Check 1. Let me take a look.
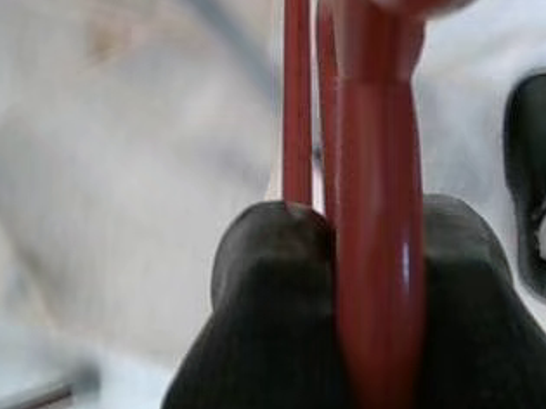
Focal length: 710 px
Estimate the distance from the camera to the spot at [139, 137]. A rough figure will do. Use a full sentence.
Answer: Relative to the camera, the spot at [139, 137] sits at a depth of 661 mm.
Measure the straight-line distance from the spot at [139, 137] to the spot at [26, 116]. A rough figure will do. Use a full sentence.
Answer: Between the spot at [139, 137] and the spot at [26, 116], the distance is 119 mm.
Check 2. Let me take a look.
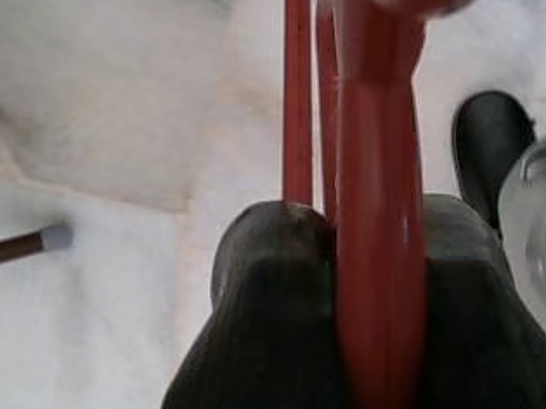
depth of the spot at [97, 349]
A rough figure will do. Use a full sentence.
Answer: The spot at [97, 349] appears at a camera distance of 701 mm.
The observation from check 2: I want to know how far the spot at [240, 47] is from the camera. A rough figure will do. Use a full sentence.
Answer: Measured from the camera, the spot at [240, 47] is 633 mm away.
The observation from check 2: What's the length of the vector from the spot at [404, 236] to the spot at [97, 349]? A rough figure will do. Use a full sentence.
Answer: As the crow flies, the spot at [404, 236] to the spot at [97, 349] is 678 mm.
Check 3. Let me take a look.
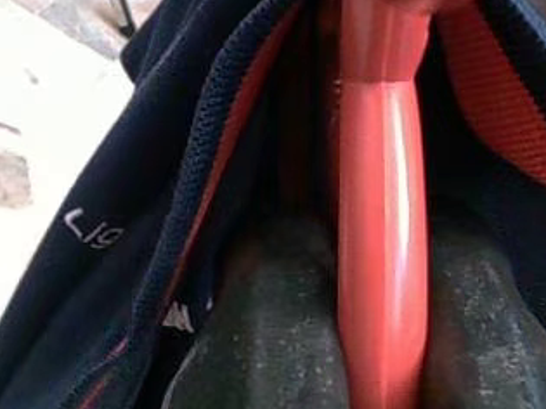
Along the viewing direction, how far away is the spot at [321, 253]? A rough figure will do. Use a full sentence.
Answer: Relative to the camera, the spot at [321, 253] sits at a depth of 70 mm.
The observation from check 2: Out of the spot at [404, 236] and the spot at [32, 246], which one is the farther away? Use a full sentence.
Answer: For the spot at [404, 236] versus the spot at [32, 246], the deeper object is the spot at [32, 246].
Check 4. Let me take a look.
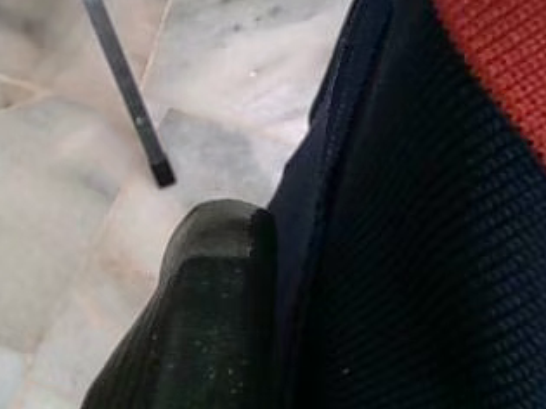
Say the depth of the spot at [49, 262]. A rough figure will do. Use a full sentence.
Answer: The z-distance from the camera to the spot at [49, 262] is 801 mm.
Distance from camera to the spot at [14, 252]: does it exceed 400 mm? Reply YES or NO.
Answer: YES
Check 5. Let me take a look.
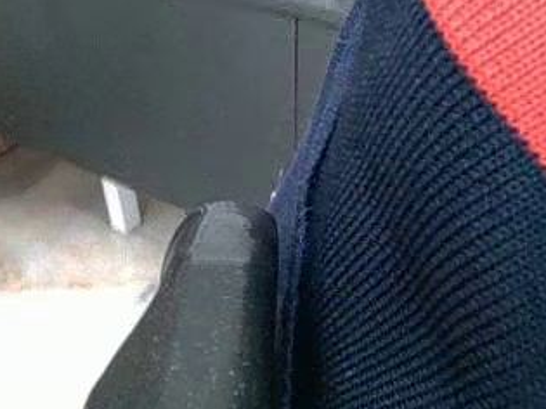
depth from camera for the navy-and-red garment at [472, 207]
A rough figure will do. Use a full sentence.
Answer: The z-distance from the camera to the navy-and-red garment at [472, 207] is 56 mm.
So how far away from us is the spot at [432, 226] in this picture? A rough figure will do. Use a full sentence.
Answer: Looking through the camera, the spot at [432, 226] is about 58 mm away.
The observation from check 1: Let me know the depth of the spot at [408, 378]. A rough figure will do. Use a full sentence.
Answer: Relative to the camera, the spot at [408, 378] sits at a depth of 61 mm.
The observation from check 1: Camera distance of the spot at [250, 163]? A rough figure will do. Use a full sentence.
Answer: The image puts the spot at [250, 163] at a depth of 639 mm.
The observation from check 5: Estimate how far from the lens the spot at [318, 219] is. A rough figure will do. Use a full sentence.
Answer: The camera's distance to the spot at [318, 219] comes out to 70 mm.
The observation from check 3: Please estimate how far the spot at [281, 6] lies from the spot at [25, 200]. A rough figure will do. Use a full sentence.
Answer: The spot at [25, 200] lies at a distance from the spot at [281, 6] of about 1009 mm.
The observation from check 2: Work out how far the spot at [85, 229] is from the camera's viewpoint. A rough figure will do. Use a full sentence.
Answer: In camera coordinates, the spot at [85, 229] has a depth of 687 mm.
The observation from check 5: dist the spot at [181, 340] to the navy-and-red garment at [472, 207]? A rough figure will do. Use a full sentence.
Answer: The distance from the spot at [181, 340] to the navy-and-red garment at [472, 207] is 28 mm.
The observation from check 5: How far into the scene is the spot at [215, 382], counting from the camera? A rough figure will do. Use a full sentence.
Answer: The estimated depth of the spot at [215, 382] from the camera is 58 mm.
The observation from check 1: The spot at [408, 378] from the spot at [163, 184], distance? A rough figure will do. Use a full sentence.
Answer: The estimated distance from the spot at [163, 184] to the spot at [408, 378] is 615 mm.
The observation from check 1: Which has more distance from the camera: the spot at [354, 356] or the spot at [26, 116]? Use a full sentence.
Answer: Of the two, the spot at [26, 116] and the spot at [354, 356], the farther is the spot at [26, 116].
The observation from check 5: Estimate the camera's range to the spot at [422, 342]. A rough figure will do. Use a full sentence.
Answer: The range from the camera to the spot at [422, 342] is 60 mm.
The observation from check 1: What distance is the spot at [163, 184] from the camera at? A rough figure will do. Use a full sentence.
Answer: The spot at [163, 184] appears at a camera distance of 664 mm.
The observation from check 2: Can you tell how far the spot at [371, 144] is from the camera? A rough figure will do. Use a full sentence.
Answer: The spot at [371, 144] lies at roughly 65 mm from the camera.
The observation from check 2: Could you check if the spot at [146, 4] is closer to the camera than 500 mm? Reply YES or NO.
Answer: NO
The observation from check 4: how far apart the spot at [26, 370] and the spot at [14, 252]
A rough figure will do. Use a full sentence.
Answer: The Euclidean distance from the spot at [26, 370] to the spot at [14, 252] measures 135 mm.
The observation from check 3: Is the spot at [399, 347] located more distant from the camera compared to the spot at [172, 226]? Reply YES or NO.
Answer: NO
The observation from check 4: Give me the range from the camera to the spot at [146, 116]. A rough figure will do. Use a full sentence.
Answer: The depth of the spot at [146, 116] is 791 mm.
